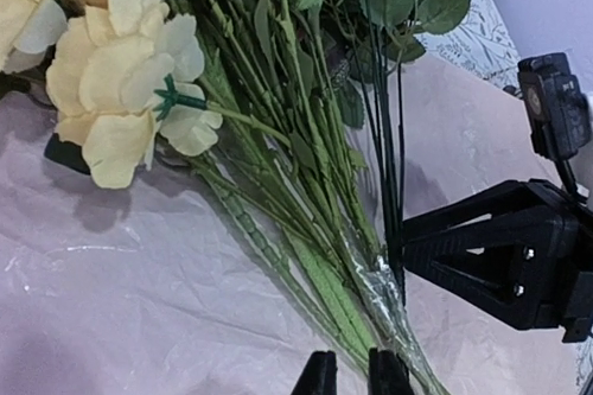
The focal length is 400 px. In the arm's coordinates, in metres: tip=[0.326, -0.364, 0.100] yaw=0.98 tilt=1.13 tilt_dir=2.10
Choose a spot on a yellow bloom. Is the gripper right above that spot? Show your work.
Yellow bloom: at (107, 75)
Spot straight below the gripper: (214, 359)
Offset right in the picture: about -0.074 m
Offset up in the picture: about 0.069 m
Picture right, in the arm's axes = (cos(yaw), sin(yaw)) = (cos(0.98), sin(0.98)) = (0.557, 0.830)
Picture up, in the arm's axes = (-sin(yaw), cos(yaw)) = (-0.830, 0.557)
Move = offset right * picture right + offset up * picture up = -0.074 * (0.557, 0.830) + 0.069 * (-0.830, 0.557) = (-0.098, -0.023) m
Target = tip + move = (0.326, -0.364) + (-0.098, -0.023) = (0.228, -0.387) m
Length of the move = sqrt((-0.098)^2 + (-0.023)^2) = 0.101 m
Lined up (within 0.02 m)? 0.101 >= 0.02, so no
